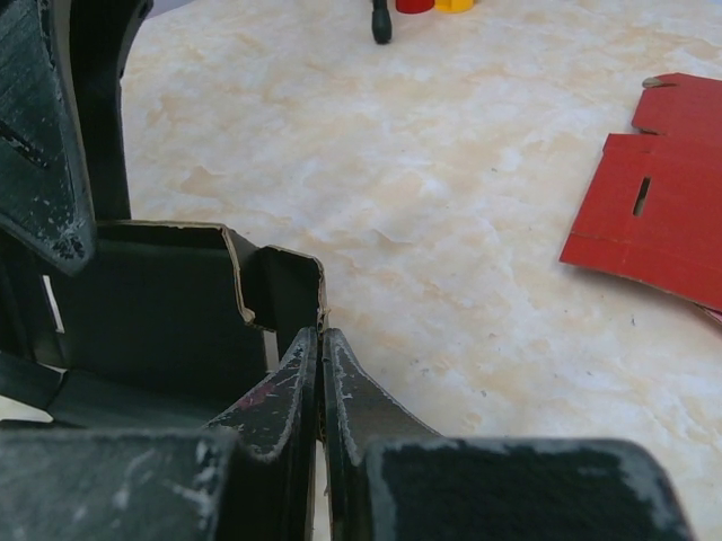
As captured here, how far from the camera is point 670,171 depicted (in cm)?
28.2

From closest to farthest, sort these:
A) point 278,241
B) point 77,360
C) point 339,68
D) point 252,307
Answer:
1. point 252,307
2. point 77,360
3. point 278,241
4. point 339,68

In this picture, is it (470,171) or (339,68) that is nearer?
(470,171)

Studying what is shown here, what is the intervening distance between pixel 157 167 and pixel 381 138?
0.169 m

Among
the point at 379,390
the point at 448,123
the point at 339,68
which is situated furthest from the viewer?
the point at 339,68

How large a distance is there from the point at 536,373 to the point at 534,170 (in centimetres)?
14.8

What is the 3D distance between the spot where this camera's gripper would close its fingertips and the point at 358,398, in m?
0.058

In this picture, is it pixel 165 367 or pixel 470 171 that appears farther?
pixel 470 171

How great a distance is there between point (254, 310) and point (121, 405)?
9.8 cm

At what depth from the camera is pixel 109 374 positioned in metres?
0.221

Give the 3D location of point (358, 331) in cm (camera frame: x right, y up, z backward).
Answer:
(-0.2, -3.2, -25.1)

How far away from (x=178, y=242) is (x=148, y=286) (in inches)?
1.01

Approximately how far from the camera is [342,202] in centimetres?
31.7

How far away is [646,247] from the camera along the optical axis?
0.814 feet

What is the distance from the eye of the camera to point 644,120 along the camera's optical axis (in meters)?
0.324

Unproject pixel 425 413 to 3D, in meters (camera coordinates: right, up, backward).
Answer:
(0.029, -0.064, -0.221)

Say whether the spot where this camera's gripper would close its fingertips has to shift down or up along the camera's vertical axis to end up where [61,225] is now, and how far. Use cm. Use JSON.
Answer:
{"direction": "up", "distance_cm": 3.6}

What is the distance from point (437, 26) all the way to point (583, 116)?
18.9 centimetres

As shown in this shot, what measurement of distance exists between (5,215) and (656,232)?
283mm

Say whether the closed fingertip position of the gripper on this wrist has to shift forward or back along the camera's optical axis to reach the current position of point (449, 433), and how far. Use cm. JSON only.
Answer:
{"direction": "forward", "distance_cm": 6.5}

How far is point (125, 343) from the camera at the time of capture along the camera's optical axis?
0.679ft

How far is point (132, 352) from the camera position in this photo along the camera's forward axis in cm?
20.7

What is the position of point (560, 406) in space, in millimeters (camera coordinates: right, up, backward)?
(87, -60, -218)

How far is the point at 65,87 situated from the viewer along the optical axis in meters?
0.145

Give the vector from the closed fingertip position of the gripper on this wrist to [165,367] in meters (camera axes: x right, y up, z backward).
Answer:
(-0.072, -0.020, -0.055)

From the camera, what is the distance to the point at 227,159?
35.9 cm

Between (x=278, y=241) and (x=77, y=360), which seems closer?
(x=77, y=360)
